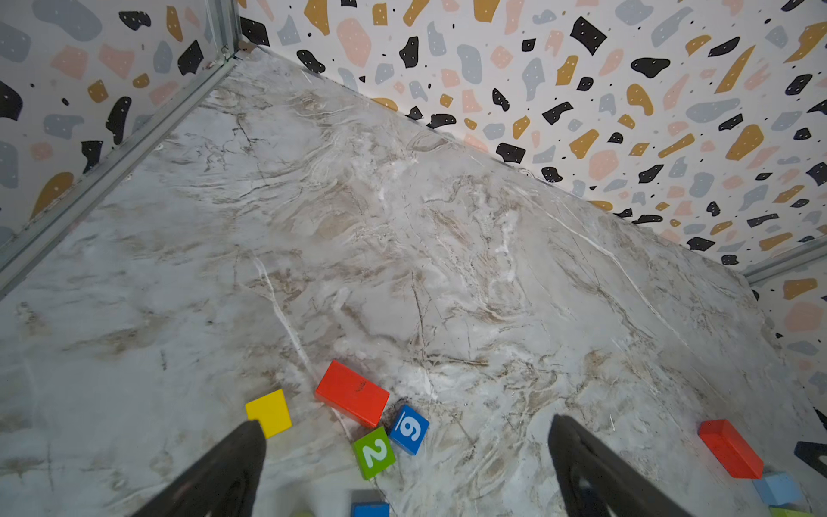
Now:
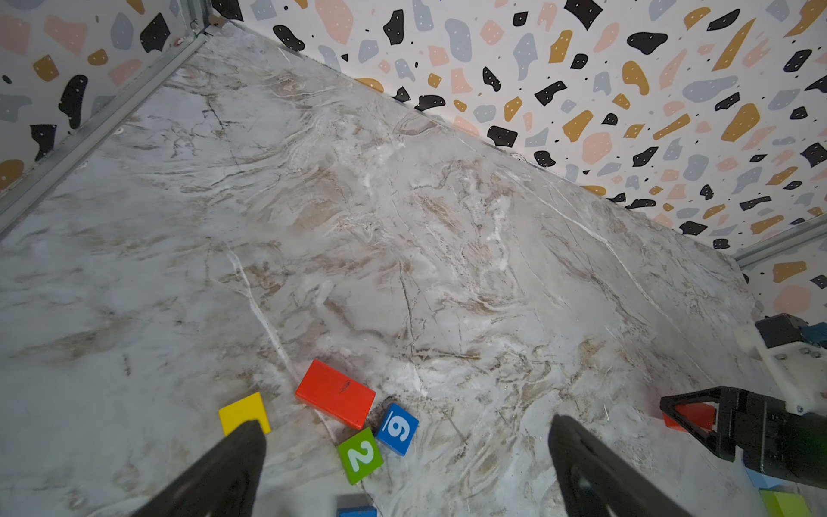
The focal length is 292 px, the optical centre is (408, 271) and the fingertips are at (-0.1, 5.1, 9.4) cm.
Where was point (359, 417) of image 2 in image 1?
[373, 417]
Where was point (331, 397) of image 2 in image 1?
[347, 396]
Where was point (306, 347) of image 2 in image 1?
[324, 349]
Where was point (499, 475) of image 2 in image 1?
[506, 479]
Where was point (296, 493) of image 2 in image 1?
[314, 486]
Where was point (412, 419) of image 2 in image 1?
[423, 420]
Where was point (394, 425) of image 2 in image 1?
[406, 425]
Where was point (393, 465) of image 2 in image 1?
[404, 463]
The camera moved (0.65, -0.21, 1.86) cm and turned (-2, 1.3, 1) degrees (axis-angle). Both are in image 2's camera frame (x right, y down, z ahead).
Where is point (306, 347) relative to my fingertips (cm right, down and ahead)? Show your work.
Same point in image 1: (324, 349)
Lens distortion: small
Corrected for the turn = (324, 349) rotated by (2, -1.3, -1) degrees = (319, 340)
Parallax in x = 319 − 306 = 13 px
Pixels from centre = 319 − 408 = -89 px
Depth = (focal length × move right − pixels from centre × move ahead) / parallax = (292 × 0.65 − (-89) × 1.86) / 13 = (189.8 − (-165.54)) / 13 = 355.34 / 13 = 27.3 cm
Right of the camera ≈ -9.6 cm
Down from the camera ≈ 6.6 cm
Offset = (right, down, depth) − fingertips = (-9.6, 6.6, 27.3) − (-0.1, 5.1, 9.4) = (-9.5, 1.5, 17.9) cm
Between the fingers? no
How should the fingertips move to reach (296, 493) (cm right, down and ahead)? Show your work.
Same point in image 1: (314, 486)
Lens distortion: small
Corrected for the turn = (314, 486) rotated by (2, -1.3, -1) degrees = (313, 474)
Parallax in y = 474 − 493 = -19 px
Pixels from centre = 474 − 271 = 203 px
Depth = (focal length × move down − pixels from centre × move ahead) / parallax = (292 × (-0.21) − 203 × 1.86) / (-19) = (-61.32 − 377.58) / (-19) = -438.9 / (-19) = 23.1 cm
Right of the camera ≈ -8.8 cm
Down from the camera ≈ 16.4 cm
Offset = (right, down, depth) − fingertips = (-8.8, 16.4, 23.1) − (-0.1, 5.1, 9.4) = (-8.7, 11.3, 13.7) cm
Between the fingers? no
